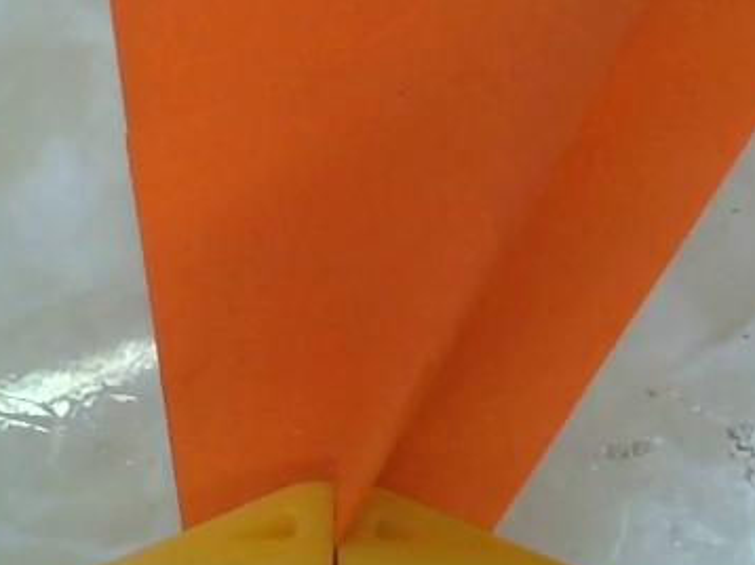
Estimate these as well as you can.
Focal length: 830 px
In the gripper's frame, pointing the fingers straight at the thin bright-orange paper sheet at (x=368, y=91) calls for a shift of 0.1 in right and 1.6 in up.
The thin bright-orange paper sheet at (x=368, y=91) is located 2.1 in from the end effector's fingertips.
